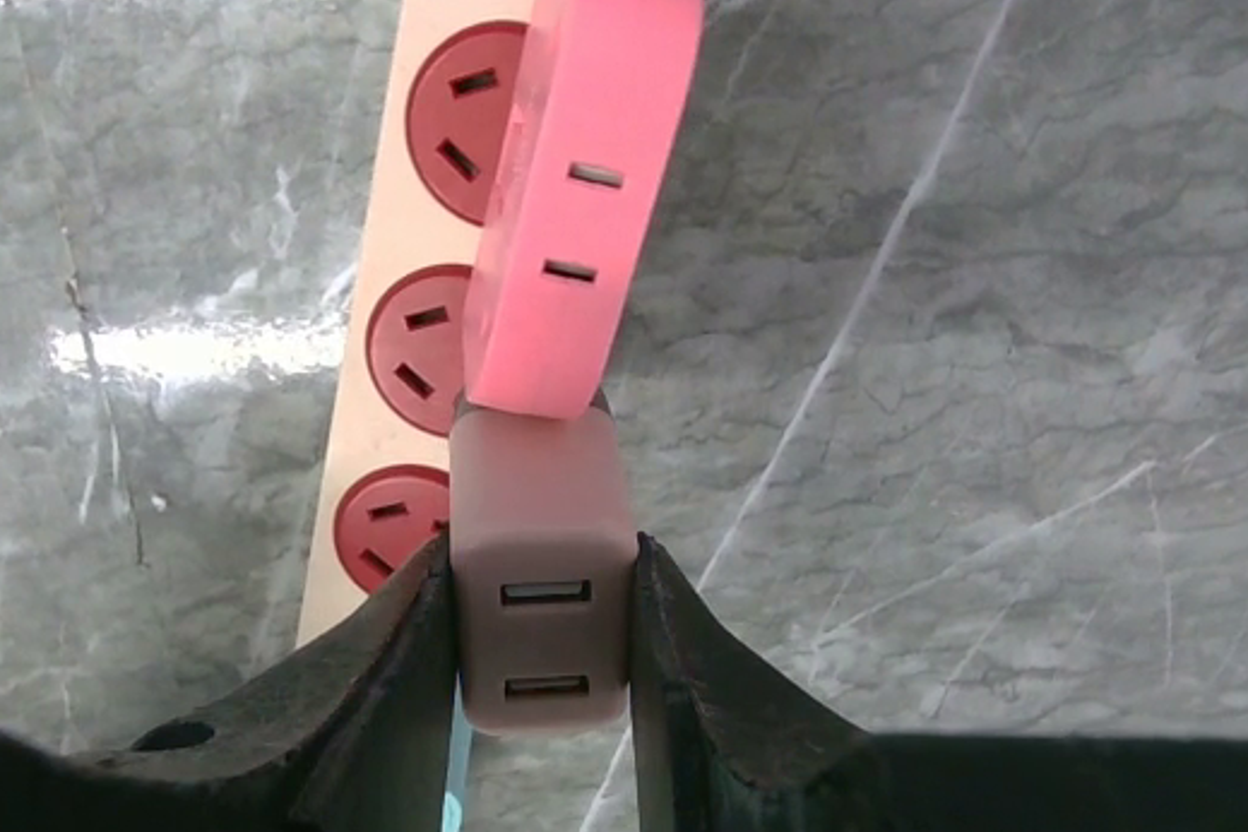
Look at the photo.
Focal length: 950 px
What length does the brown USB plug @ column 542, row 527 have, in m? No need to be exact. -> 0.05 meters
